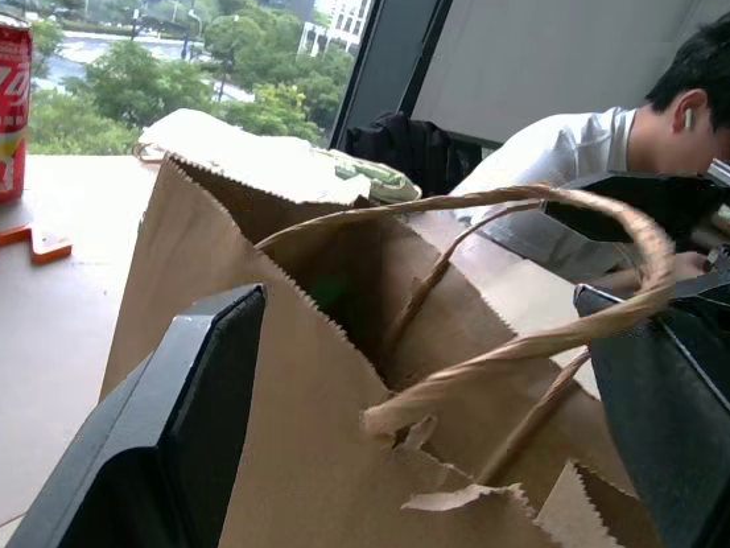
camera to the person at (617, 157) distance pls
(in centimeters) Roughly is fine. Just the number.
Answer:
84
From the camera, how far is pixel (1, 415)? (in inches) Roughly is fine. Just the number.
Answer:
10
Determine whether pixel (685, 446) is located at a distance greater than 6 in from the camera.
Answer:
no
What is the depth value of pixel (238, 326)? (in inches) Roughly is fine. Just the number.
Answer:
3
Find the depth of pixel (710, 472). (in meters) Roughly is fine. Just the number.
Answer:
0.07
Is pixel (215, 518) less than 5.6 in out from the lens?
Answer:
yes
